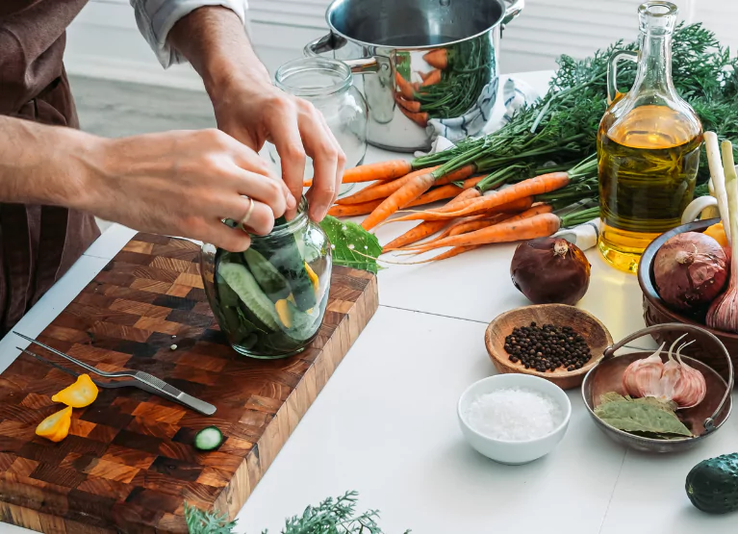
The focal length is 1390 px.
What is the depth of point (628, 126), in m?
1.293
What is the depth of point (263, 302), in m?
1.177
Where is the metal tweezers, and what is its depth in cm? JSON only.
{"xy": [135, 383], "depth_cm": 119.6}
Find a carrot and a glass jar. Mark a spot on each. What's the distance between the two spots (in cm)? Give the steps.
Carrot: at (498, 197), depth ≈ 142.5 cm
Glass jar: at (271, 287), depth ≈ 117.0 cm
Difference in the image plane ≈ 23.3 cm
Depth difference = 142.5 − 117.0 = 25.5 cm
Straight-line distance = √(difference in the image plane² + depth difference²) = √(23.3² + 25.5²) = 34.5 cm
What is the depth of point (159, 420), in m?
1.168
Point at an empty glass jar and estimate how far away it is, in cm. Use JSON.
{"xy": [329, 103], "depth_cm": 146.8}
